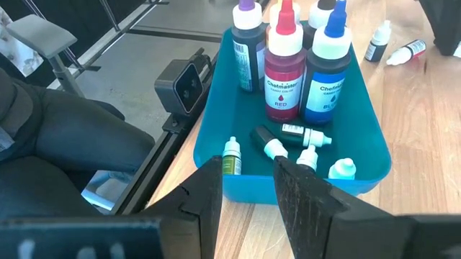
Which vertical edge of the picture, left or right, is nearest to the red bottle seen at (407,50)? Right
Does hugging the right side of the frame give less or more clearance from the red bottle seen at (407,50) than hugging the left side? Less
